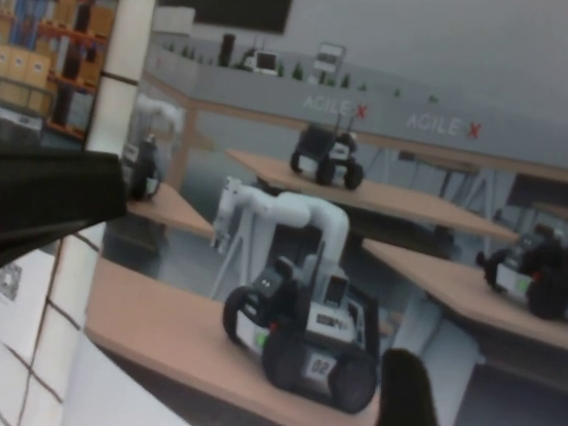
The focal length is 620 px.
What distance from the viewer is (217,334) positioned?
221 mm

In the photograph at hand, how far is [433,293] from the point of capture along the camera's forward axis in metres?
0.17

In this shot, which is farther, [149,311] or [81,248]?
[81,248]

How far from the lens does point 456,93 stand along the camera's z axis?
17.0 centimetres

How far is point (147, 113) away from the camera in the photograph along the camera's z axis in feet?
0.87

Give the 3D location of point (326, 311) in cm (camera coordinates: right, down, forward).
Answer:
(1.3, 3.1, 19.2)

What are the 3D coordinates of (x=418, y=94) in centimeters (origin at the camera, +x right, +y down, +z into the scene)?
(3.8, -3.4, 17.8)

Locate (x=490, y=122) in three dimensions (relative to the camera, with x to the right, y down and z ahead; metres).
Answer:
(0.054, -0.023, 0.163)

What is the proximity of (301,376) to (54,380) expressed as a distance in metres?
0.18

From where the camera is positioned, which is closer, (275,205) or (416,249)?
(416,249)

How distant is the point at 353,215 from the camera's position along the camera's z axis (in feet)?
0.62

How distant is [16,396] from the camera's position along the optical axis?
0.36m

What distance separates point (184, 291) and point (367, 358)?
0.08 meters

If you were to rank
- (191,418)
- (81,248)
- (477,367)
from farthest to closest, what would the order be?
1. (81,248)
2. (191,418)
3. (477,367)

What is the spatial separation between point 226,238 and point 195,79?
0.07 m

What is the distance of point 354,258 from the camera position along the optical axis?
18.7 cm

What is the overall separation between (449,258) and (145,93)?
0.16 m

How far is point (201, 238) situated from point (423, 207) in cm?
9.1

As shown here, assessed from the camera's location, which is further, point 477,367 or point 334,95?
point 334,95

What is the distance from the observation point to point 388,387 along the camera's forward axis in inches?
3.89

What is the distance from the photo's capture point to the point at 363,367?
18.2 cm

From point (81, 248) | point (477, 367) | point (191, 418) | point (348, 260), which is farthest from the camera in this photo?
point (81, 248)

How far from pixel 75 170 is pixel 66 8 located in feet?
0.45
